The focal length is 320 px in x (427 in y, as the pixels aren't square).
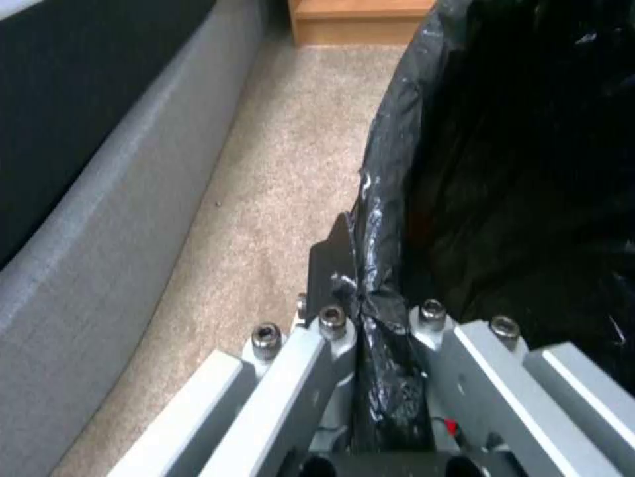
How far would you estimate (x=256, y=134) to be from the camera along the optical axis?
2.177 ft

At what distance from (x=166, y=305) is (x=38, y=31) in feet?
0.96

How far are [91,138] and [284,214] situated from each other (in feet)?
0.91

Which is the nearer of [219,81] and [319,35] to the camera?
[219,81]

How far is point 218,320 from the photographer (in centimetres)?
45.9

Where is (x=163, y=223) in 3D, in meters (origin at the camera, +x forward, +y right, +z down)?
(0.485, -0.233, -0.018)

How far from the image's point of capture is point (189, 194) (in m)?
0.55

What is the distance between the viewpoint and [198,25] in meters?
0.54

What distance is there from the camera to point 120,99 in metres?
0.41

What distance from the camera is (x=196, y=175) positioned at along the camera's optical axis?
1.835 ft

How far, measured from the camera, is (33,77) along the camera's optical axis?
0.31 metres

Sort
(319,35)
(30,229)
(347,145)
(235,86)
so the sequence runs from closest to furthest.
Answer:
(30,229)
(347,145)
(235,86)
(319,35)

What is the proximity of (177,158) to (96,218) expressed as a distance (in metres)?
0.16

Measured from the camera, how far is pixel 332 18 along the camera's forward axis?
2.515ft

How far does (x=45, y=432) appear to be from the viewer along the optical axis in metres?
0.36

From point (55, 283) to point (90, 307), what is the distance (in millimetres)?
51

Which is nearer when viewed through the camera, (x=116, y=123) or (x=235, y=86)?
(x=116, y=123)

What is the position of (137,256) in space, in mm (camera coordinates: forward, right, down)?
(437, -247, 18)

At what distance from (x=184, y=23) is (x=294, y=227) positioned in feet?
0.99

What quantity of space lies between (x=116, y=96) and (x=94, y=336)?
0.755ft

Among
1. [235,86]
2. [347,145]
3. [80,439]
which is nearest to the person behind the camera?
[80,439]

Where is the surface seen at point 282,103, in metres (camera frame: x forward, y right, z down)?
(0.704, -0.074, -0.225)

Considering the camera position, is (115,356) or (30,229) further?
(115,356)
